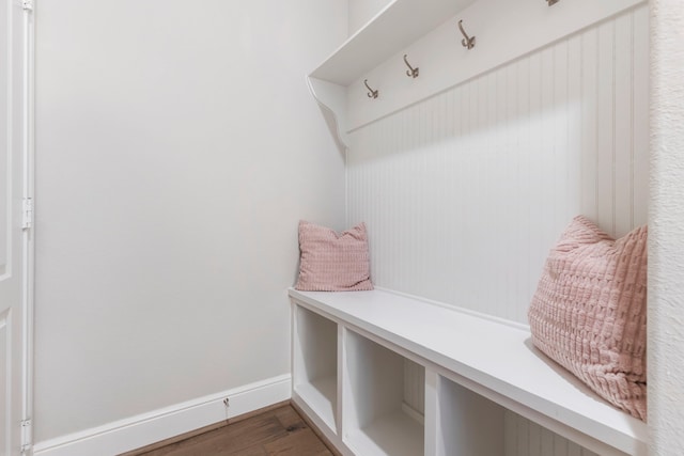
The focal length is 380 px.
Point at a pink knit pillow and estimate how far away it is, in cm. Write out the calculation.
Location: (596, 312)
Opposite edges: (581, 216), (616, 406)
Apparent span = sqrt((616 - 581)^2 + (406 - 216)^2) = 193 px
Physical span ≈ 45.0 cm
Depth = focal length * physical span / apparent span = 380 * 45.0 / 193 = 88.6 cm
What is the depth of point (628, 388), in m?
0.818
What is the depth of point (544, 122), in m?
1.196
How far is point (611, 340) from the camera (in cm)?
84.8
